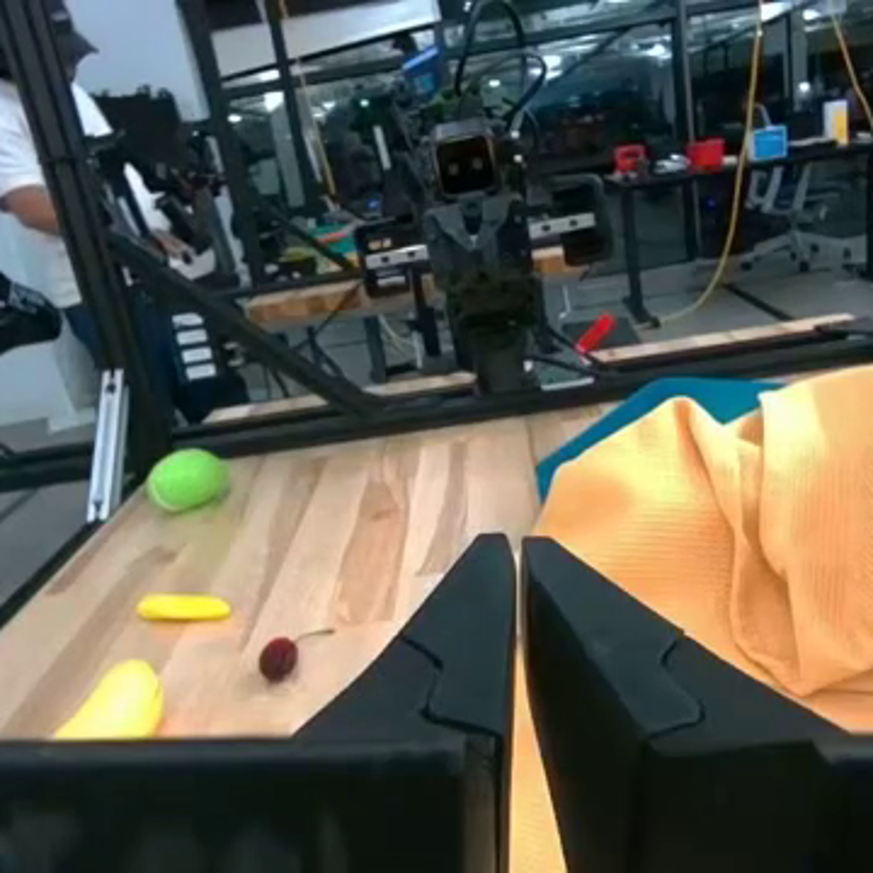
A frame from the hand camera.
Operator: Set the gripper width for the round lime-green toy fruit at <185, 483>: how wide is it (cm)? Digits only.
Robot: 6.3
Operator: Distance between the round lime-green toy fruit at <185, 483> and the yellow plastic banana at <120, 711> please
Report lengths in cm. Digits only.
Robot: 29.7
